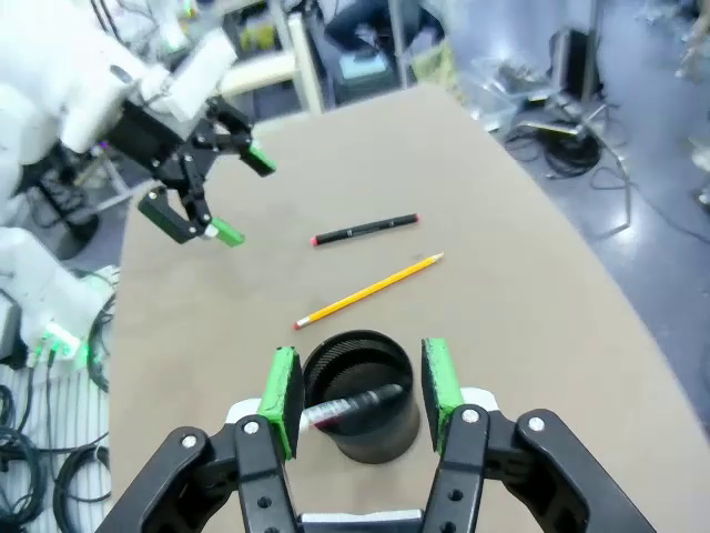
How far is the surface at (596, 202) to the holder located at (358, 343)? A rough figure will do.
=> 1.72 m.
How far is the surface at (176, 308) to the silvery pen located at (356, 408)? A rough figure will do.
=> 0.31 m.
How far is the surface at (677, 450) to the surface at (375, 112)? A rough figure will do.
=> 0.64 m.
How far is the surface at (64, 28) to the surface at (291, 132)? A rough figure will do.
=> 0.46 m.
Guess how far the holder located at (358, 343) is from the lens. A rough figure will do.
=> 0.30 m.
Estimate the distance between the camera and the surface at (677, 450). A rough figure will do.
=> 0.26 m.
Could you estimate how far the silvery pen located at (356, 408) is from the camera? A rough figure will do.
=> 0.26 m.
Please identify which of the surface at (291, 132) and the surface at (596, 202) is nearest the camera.
=> The surface at (291, 132).
